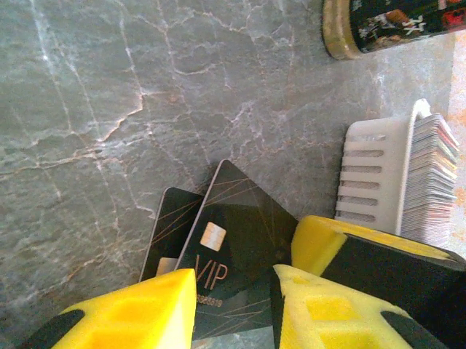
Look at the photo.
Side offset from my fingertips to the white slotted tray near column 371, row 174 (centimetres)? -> Right by 8 cm
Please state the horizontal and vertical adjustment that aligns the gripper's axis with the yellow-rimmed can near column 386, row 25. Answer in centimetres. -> Right by 7 cm; up by 8 cm
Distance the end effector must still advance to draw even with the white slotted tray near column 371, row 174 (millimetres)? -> Around 83 mm
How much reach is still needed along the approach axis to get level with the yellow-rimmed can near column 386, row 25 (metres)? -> Around 0.09 m
